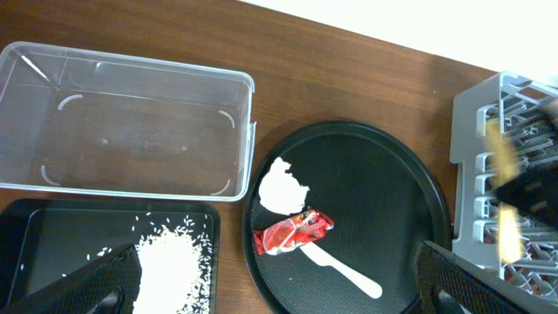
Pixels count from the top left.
1. How far off is the spot at pixel (305, 257) from whoever took this picture (cm)?
~45.0 centimeters
2. So how far away from us is the spot at pixel (4, 178) in this picture (cm)?
~36.5 centimeters
3. Is the spot at pixel (130, 85) or is the spot at pixel (368, 18) the farther one from the camera?
the spot at pixel (368, 18)
4. For this image, determine the depth of the spot at pixel (464, 275). (in cm)
~7.1 centimeters
5. Let me know the depth of the spot at pixel (23, 198). (in cm)
~37.2 centimeters
6. Can you tell how far the spot at pixel (98, 100) is from the camera (cm)?
~45.2 centimeters
7. If you measured straight from the spot at pixel (305, 257) to the spot at pixel (130, 85) with a ruler, what would you get (cm)?
~38.4 centimeters
